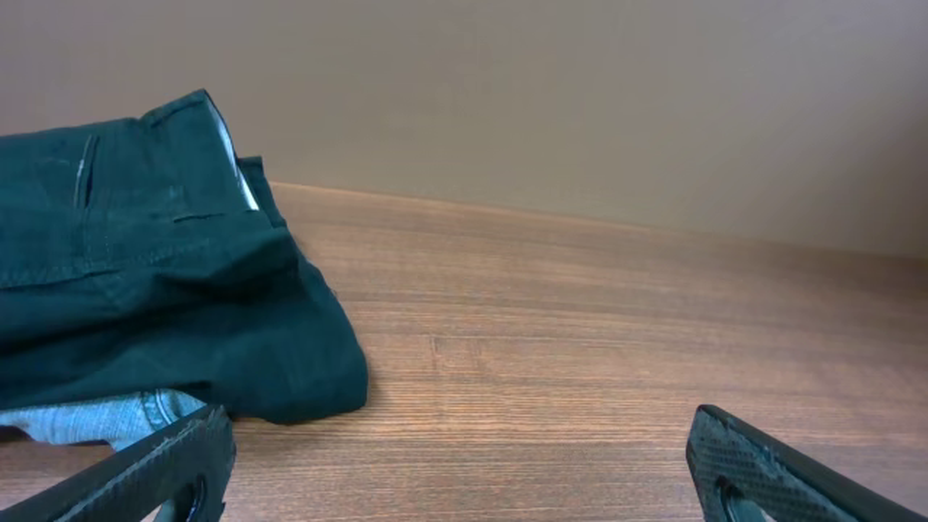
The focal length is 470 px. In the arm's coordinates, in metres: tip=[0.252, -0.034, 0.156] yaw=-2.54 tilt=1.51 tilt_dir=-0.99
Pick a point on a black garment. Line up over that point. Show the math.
Black garment: pixel (166, 295)
Spot straight below the gripper: below the picture
Offset right in the picture ≈ -0.143 m
Offset up in the picture ≈ 0.140 m
Picture right, in the arm's axes = (cos(yaw), sin(yaw)) = (cos(-2.54), sin(-2.54)) = (-0.824, -0.566)
Picture up, in the arm's axes = (-sin(yaw), cos(yaw)) = (0.566, -0.824)
Move = offset right * picture right + offset up * picture up = -0.143 * (-0.824, -0.566) + 0.140 * (0.566, -0.824) = (0.197, -0.034) m
New position = tip + move = (0.252, -0.034) + (0.197, -0.034) = (0.449, -0.068) m
Length of the move = sqrt(0.197^2 + (-0.034)^2) = 0.200 m
Already lined up (within 0.02 m)? 0.200 >= 0.02, so no
